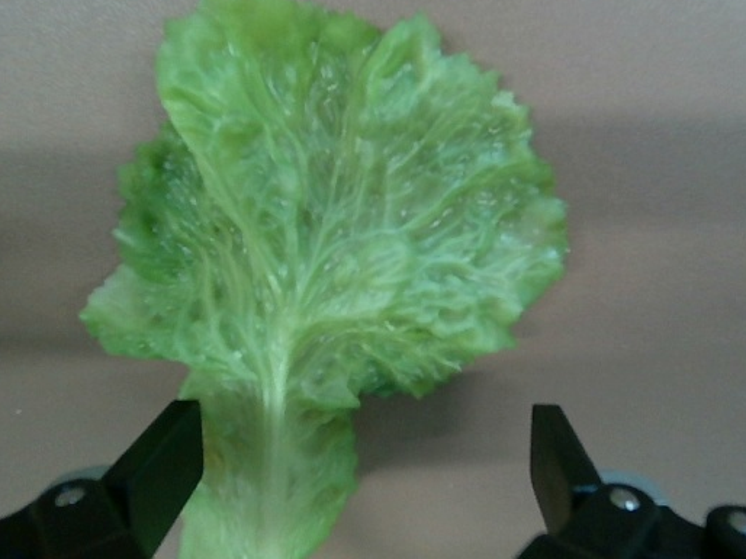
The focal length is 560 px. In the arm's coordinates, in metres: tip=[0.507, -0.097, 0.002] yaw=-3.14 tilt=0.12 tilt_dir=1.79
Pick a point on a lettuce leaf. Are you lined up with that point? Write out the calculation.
Lettuce leaf: pixel (327, 283)
Spot straight below the gripper: (372, 402)
Gap right in the image ≈ -0.010 m
Gap up in the image ≈ 0.048 m
Image right, in the arm's axes = (cos(yaw), sin(yaw)) = (cos(-3.14), sin(-3.14)) = (-1.000, -0.002)
Image up, in the arm's axes = (-sin(yaw), cos(yaw)) = (0.002, -1.000)
Move = gap right * image right + gap up * image up = -0.010 * (-1.000, -0.002) + 0.048 * (0.002, -1.000) = (0.010, -0.048) m
Goal = tip + move = (0.507, -0.097) + (0.010, -0.048) = (0.517, -0.145) m
Length of the move = sqrt(0.010^2 + (-0.048)^2) = 0.049 m
Lined up (within 0.02 m)? 0.049 >= 0.02, so no
